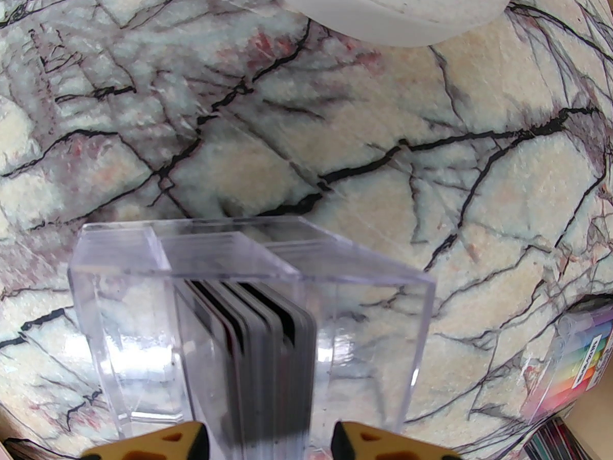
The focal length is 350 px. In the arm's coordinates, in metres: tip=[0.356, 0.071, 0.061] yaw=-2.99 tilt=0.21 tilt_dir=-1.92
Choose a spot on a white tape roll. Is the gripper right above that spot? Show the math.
White tape roll: pixel (387, 5)
Spot straight below the gripper: (282, 411)
Gap right in the image ~ 0.037 m
Gap up in the image ~ 0.119 m
Image right, in the arm's axes = (cos(yaw), sin(yaw)) = (cos(-2.99), sin(-2.99)) = (-0.989, -0.151)
Image up, in the arm's axes = (-sin(yaw), cos(yaw)) = (0.151, -0.989)
Move = gap right * image right + gap up * image up = 0.037 * (-0.989, -0.151) + 0.119 * (0.151, -0.989) = (-0.019, -0.123) m
New position = tip + move = (0.356, 0.071) + (-0.019, -0.123) = (0.337, -0.052) m
Length of the move = sqrt((-0.019)**2 + (-0.123)**2) = 0.124 m
Lined up (within 0.02 m)? 0.124 >= 0.02, so no
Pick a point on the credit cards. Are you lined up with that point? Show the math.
Credit cards: pixel (265, 345)
Spot straight below the gripper: (282, 411)
Gap right in the image ~ -0.005 m
Gap up in the image ~ 0.030 m
Image right, in the arm's axes = (cos(yaw), sin(yaw)) = (cos(-2.99), sin(-2.99)) = (-0.989, -0.151)
Image up, in the arm's axes = (-sin(yaw), cos(yaw)) = (0.151, -0.989)
Move = gap right * image right + gap up * image up = -0.005 * (-0.989, -0.151) + 0.030 * (0.151, -0.989) = (0.009, -0.029) m
New position = tip + move = (0.356, 0.071) + (0.009, -0.029) = (0.365, 0.042) m
Length of the move = sqrt(0.009**2 + (-0.029)**2) = 0.030 m
Lined up (within 0.02 m)? 0.030 >= 0.02, so no
